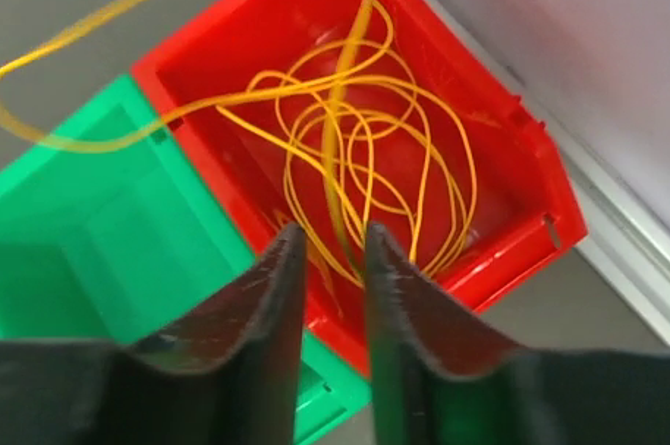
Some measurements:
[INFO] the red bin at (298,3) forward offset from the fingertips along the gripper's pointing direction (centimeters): 15
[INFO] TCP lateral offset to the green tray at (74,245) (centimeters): 15 to the left
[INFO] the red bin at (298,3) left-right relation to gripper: left
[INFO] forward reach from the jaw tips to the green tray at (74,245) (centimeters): 9
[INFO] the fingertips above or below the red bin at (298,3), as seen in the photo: below
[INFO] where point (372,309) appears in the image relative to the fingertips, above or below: below
